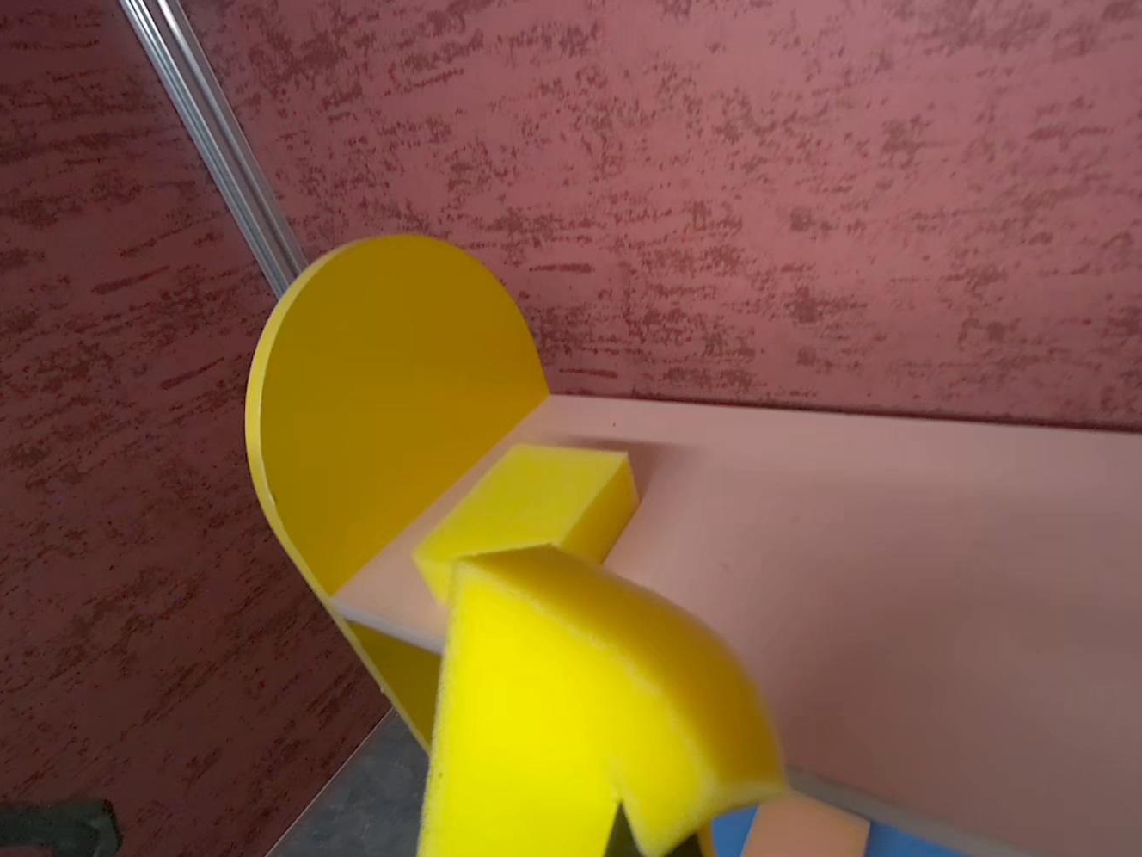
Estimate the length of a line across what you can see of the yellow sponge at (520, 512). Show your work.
True size ≈ 9.8 cm
Endpoints: (427, 537), (633, 483)
Size in the image = sqrt((633 - 427)^2 + (537 - 483)^2) = 213 px
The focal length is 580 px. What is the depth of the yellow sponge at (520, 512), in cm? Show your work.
Depth = focal length * true size / size in the image = 580 * 9.8 / 213 = 26.7 cm
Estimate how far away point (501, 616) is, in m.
0.106
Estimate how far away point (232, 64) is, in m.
0.522
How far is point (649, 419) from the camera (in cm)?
36.6
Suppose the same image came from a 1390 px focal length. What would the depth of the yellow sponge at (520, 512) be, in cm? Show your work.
Depth = focal length * true size / size in the image = 1390 * 9.8 / 213 = 64.0 cm
